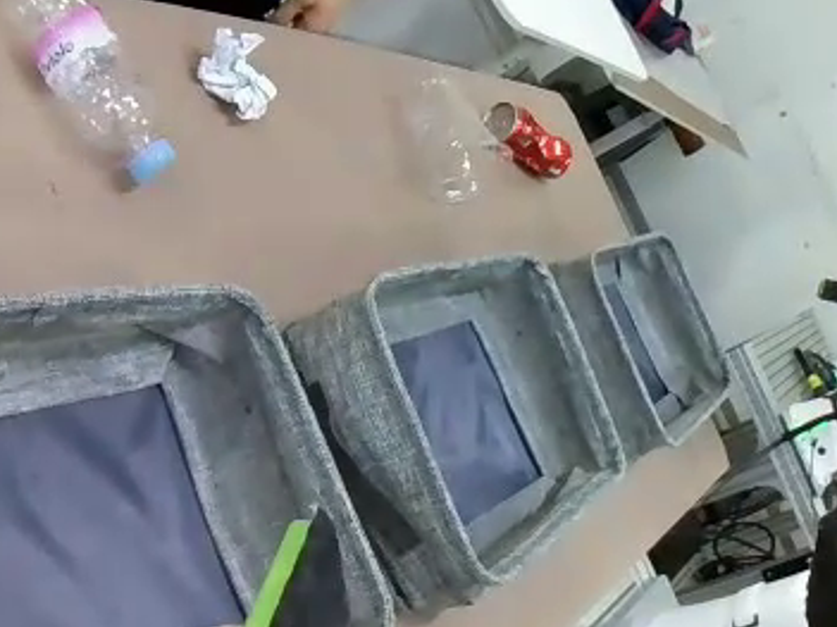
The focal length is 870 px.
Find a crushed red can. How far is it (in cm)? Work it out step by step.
Location: (540, 151)
Opposite edges: (489, 111), (564, 170)
Size in pixels = √((564 − 489)² + (170 − 111)²) = 95 px
Real size ≈ 11.7 cm
Depth = focal length × real size ÷ size in pixels = 870 × 11.7 ÷ 95 = 107.1 cm
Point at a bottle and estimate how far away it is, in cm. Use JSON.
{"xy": [75, 44], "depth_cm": 47.1}
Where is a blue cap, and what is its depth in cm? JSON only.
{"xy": [158, 156], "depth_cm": 51.4}
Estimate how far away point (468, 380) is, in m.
0.750
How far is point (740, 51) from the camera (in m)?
3.799
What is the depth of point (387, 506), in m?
0.548
